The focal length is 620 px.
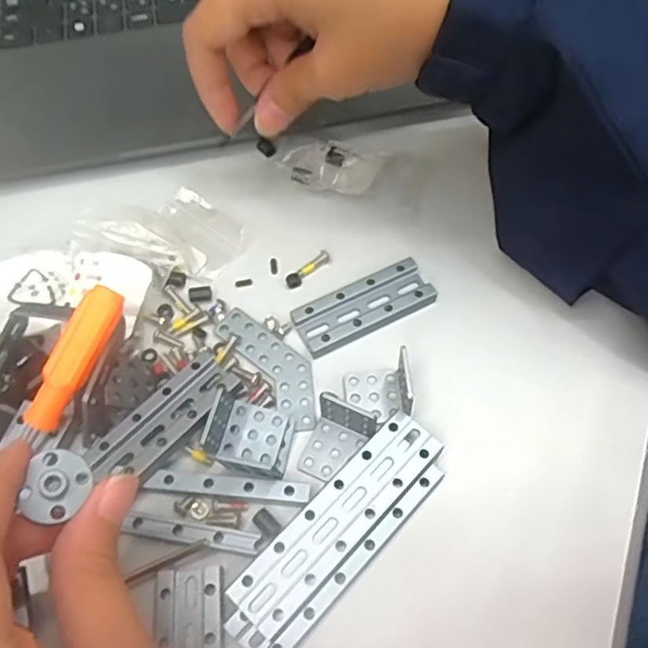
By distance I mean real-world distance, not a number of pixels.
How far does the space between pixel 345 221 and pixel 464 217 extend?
0.190 ft

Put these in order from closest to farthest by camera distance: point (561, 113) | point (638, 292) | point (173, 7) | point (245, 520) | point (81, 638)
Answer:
point (81, 638) → point (561, 113) → point (245, 520) → point (638, 292) → point (173, 7)

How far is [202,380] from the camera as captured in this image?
0.26 meters

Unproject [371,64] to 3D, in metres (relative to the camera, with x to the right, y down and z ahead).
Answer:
(0.018, -0.097, 0.230)

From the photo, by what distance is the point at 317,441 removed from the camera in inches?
10.07

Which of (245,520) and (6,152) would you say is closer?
(245,520)

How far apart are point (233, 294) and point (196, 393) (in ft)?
0.18

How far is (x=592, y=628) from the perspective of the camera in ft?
0.72

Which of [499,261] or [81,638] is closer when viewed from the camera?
[81,638]

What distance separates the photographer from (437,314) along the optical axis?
0.29 metres

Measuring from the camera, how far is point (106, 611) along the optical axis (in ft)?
0.53

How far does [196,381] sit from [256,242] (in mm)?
80

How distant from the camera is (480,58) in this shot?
0.21 metres

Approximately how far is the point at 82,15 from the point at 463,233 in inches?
10.72

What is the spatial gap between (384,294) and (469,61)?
0.355 feet

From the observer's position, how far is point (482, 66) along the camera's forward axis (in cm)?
21.7

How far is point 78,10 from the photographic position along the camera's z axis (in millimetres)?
381

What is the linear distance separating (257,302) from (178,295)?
1.48 inches

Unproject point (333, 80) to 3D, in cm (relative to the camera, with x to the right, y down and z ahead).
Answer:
(0.4, -9.5, 24.0)

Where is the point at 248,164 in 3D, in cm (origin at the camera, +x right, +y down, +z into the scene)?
(-4.0, -8.5, 32.8)

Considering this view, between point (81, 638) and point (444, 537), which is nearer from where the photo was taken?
point (81, 638)

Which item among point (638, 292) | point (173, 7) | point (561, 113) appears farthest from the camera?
point (173, 7)

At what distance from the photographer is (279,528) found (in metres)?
0.24
